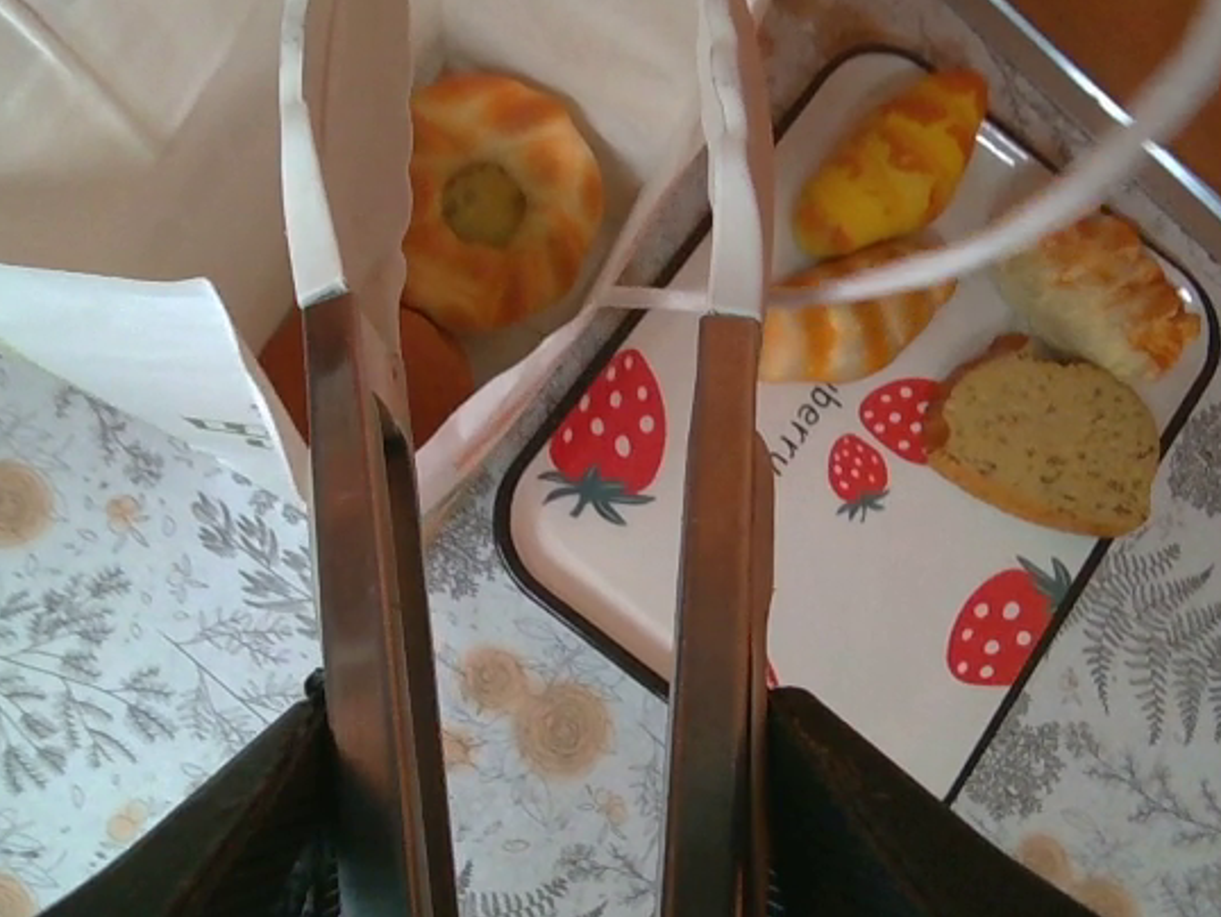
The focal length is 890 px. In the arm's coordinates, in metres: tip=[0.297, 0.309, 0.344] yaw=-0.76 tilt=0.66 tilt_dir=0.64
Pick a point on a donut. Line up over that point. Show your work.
Donut: at (495, 194)
Where the gripper would land: (456, 631)
Gap right in the picture ≈ 0.015 m
Gap up in the picture ≈ 0.182 m
Picture right, in the arm's axes = (cos(yaw), sin(yaw)) = (cos(-0.76), sin(-0.76)) = (0.725, -0.689)
Picture up, in the arm's axes = (-sin(yaw), cos(yaw)) = (0.689, 0.725)
Move = gap right · picture right + gap up · picture up = 0.015 · (0.725, -0.689) + 0.182 · (0.689, 0.725) = (0.136, 0.122) m
Target = tip + move = (0.297, 0.309) + (0.136, 0.122) = (0.433, 0.431) m
Distance to move = √(0.136² + 0.122²) = 0.183 m
Already lined up (within 0.02 m)? 0.183 ≥ 0.02, so no
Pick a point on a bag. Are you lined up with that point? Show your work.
Bag: at (76, 91)
Where the gripper would land: (456, 631)
Gap right in the picture ≈ -0.093 m
Gap up in the picture ≈ 0.128 m
Picture right, in the arm's axes = (cos(yaw), sin(yaw)) = (cos(-0.76), sin(-0.76)) = (0.725, -0.689)
Picture up, in the arm's axes = (-sin(yaw), cos(yaw)) = (0.689, 0.725)
Move = gap right · picture right + gap up · picture up = -0.093 · (0.725, -0.689) + 0.128 · (0.689, 0.725) = (0.021, 0.157) m
Target = tip + move = (0.297, 0.309) + (0.021, 0.157) = (0.318, 0.466) m
Distance to move = √(0.021² + 0.157²) = 0.158 m
Lined up (within 0.02 m)? 0.158 ≥ 0.02, so no
